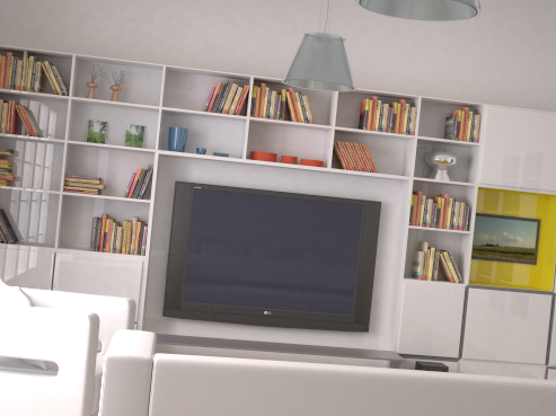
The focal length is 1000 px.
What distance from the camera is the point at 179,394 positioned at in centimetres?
392

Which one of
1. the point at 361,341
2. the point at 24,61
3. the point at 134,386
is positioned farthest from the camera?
the point at 361,341

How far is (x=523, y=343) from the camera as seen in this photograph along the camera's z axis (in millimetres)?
8000

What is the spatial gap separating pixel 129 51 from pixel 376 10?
14.9 feet

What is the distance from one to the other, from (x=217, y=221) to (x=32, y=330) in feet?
9.56

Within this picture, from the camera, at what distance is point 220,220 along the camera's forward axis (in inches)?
314

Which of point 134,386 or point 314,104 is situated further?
point 314,104

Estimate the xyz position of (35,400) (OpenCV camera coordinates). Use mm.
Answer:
(-1234, 987, 5199)

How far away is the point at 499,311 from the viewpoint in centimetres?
798

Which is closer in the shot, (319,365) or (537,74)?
(319,365)

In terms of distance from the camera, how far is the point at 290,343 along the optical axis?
8105mm

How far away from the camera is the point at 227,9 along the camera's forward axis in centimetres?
812

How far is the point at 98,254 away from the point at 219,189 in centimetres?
106

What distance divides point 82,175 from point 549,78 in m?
3.95

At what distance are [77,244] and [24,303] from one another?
8.43ft

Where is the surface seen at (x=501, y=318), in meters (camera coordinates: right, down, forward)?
(1.81, 0.90, 7.98)

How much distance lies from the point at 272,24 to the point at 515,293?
2.95 meters

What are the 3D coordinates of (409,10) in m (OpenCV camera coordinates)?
(0.51, -0.76, 3.84)

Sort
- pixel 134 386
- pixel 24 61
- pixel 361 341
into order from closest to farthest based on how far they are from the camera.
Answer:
1. pixel 134 386
2. pixel 24 61
3. pixel 361 341

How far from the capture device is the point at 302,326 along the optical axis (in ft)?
26.4

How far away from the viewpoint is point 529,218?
8.30 meters

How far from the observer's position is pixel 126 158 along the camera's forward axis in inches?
314
